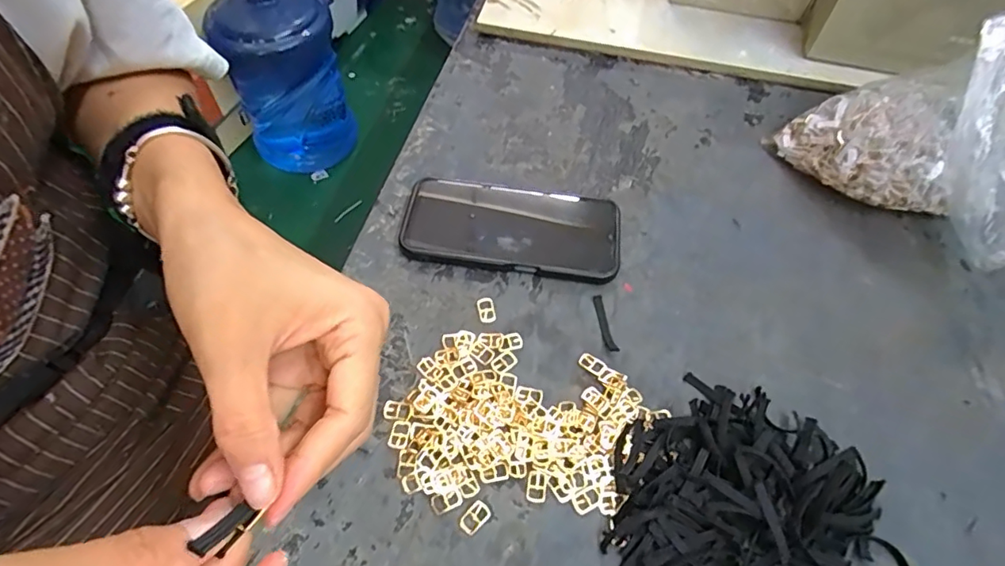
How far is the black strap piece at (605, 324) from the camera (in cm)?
38.5
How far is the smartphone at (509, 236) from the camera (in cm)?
42.4
